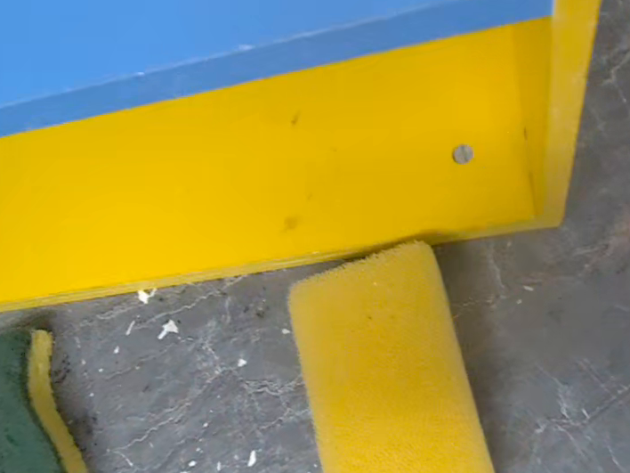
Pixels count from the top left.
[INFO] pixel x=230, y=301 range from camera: 12.4 inches
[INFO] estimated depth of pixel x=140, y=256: 13.0 inches
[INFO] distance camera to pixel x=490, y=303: 10.7 inches
